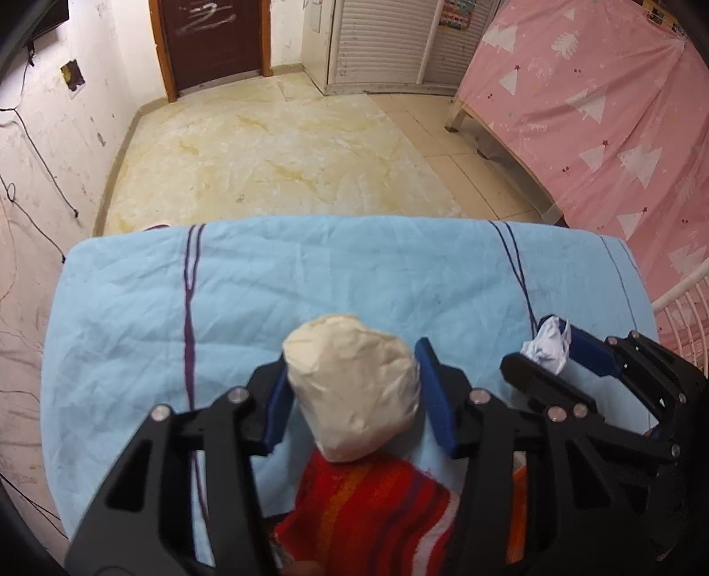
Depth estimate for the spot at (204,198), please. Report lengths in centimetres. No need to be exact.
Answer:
109 cm.
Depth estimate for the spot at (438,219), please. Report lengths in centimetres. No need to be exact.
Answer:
17 cm.
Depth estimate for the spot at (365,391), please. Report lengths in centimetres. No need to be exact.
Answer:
9 cm.
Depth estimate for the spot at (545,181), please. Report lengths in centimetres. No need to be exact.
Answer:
107 cm.
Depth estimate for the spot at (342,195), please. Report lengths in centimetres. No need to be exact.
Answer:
118 cm.
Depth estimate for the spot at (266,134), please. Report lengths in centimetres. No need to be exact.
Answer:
134 cm.
